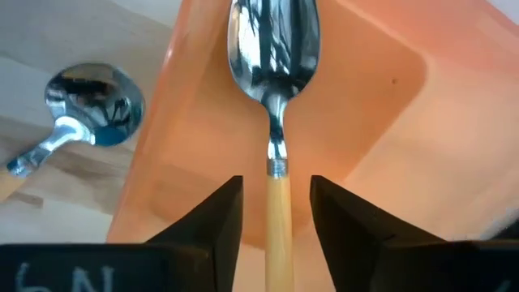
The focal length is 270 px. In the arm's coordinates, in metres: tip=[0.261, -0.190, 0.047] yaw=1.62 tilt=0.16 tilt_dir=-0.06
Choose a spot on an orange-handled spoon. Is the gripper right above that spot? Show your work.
Orange-handled spoon: pixel (274, 122)
Spot straight below the gripper: (282, 171)
Gap right in the picture ≈ -0.003 m
Gap up in the picture ≈ 0.018 m
Picture right, in the arm's axes = (cos(yaw), sin(yaw)) = (cos(1.62), sin(1.62)) = (-0.049, 0.999)
Picture up, in the arm's axes = (-sin(yaw), cos(yaw)) = (-0.999, -0.049)
Move = gap right × picture right + gap up × picture up = -0.003 × (-0.049, 0.999) + 0.018 × (-0.999, -0.049) = (-0.018, -0.004) m
Goal = tip + move = (0.261, -0.190) + (-0.018, -0.004) = (0.243, -0.194) m
Distance to move = √((-0.018)² + (-0.004)²) = 0.018 m
Lined up (within 0.02 m)? 0.018 < 0.02, so yes
